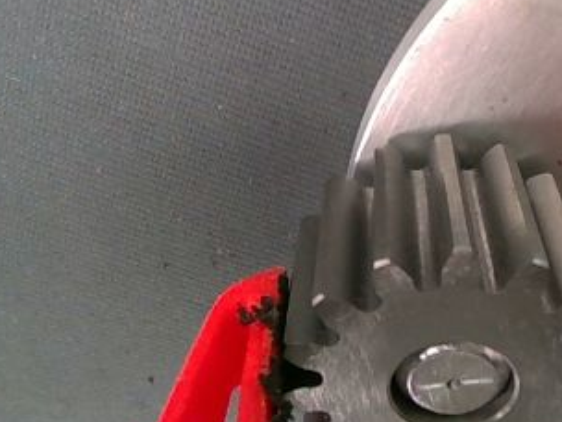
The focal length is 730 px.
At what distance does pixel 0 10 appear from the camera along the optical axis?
0.352 ft

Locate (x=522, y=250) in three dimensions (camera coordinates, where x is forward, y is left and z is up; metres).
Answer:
(0.077, -0.026, -0.004)

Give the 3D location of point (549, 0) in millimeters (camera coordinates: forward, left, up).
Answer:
(89, -35, 27)

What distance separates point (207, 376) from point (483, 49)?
5.4 centimetres

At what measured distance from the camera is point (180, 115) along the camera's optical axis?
0.375ft

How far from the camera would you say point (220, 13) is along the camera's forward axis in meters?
0.10

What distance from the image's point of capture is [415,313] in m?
0.08

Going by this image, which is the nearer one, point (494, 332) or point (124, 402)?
point (494, 332)

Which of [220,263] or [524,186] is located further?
[220,263]

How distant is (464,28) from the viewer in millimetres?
93

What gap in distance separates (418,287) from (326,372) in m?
0.02

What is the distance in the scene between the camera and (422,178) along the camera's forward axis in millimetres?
93

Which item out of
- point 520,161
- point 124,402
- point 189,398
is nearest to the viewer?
point 189,398

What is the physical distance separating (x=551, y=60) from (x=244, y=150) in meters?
0.05

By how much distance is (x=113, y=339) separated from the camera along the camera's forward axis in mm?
145

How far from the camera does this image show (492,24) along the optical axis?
0.302 feet

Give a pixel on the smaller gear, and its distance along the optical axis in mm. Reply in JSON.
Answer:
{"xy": [442, 371], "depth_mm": 86}

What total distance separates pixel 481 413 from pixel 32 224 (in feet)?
0.27
